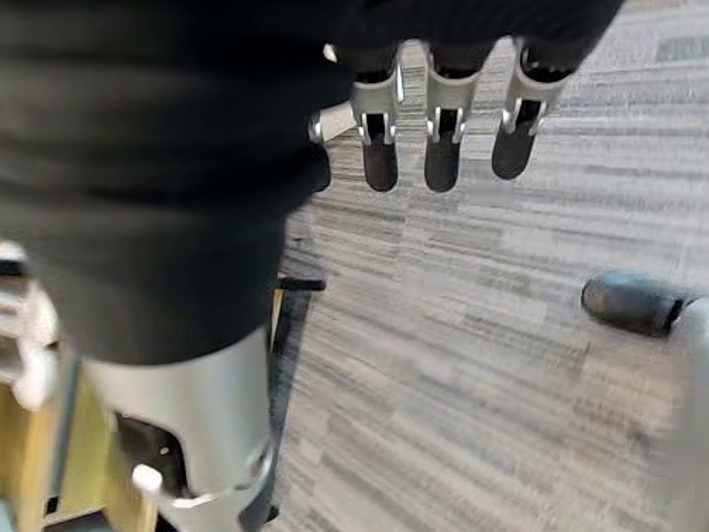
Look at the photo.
What's the z-distance of point (x=72, y=500) from the camera?
A: 56.1 cm
B: 26.1 cm
C: 38.3 cm
D: 82.3 cm
D
Range to point (x=553, y=188)?
A: 42.2 cm
B: 62.7 cm
B
Checking: how far is point (x=265, y=301) from my camera right now?
A: 7.0 cm
B: 11.2 cm
C: 17.9 cm
D: 28.5 cm
A
Can you tell how far point (x=192, y=440) is from the camera?
A: 0.7 cm
B: 1.5 cm
C: 3.3 cm
D: 7.0 cm
D
Which is closest to the camera between point (x=601, y=383) and point (x=161, y=481)?
A: point (x=161, y=481)
B: point (x=601, y=383)
A
What's the distance to point (x=650, y=462) from the camera position?
A: 52.7 cm
B: 85.9 cm
A
